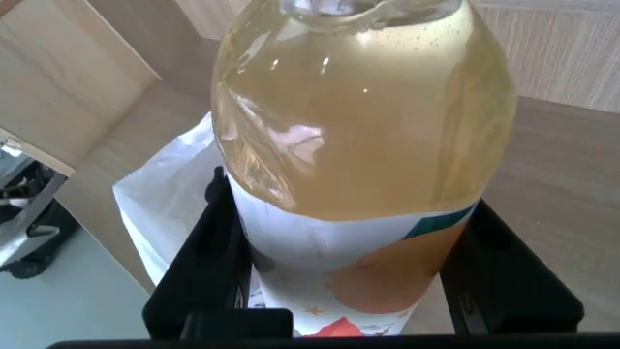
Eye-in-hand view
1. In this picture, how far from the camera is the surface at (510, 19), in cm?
Around 34.1cm.
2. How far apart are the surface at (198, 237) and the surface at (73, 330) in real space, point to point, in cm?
Around 164.7cm.
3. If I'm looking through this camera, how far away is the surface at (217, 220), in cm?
Around 9.1cm.
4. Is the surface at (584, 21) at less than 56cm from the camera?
Yep.
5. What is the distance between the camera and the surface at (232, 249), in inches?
Around 3.2in.
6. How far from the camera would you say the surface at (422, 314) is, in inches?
Around 12.7in.
